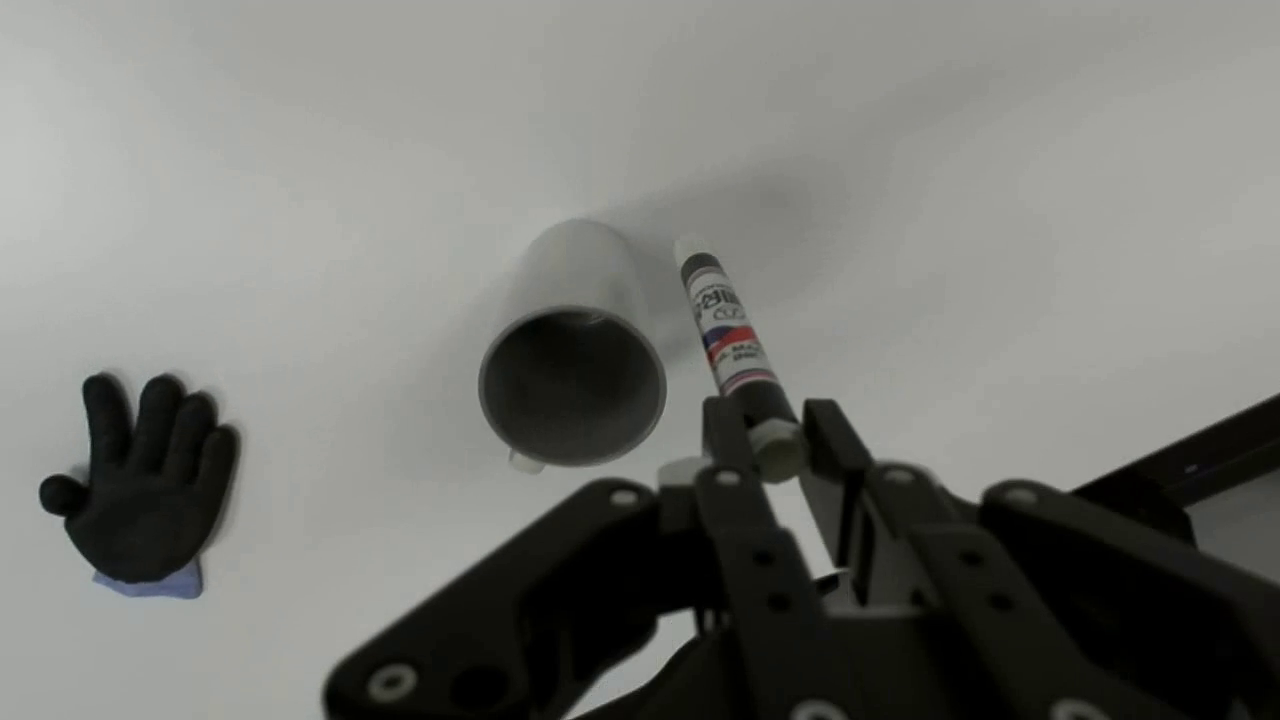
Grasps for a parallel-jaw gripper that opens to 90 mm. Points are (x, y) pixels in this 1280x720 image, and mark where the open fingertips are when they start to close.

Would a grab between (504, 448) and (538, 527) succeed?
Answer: No

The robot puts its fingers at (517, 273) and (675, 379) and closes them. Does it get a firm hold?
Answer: Yes

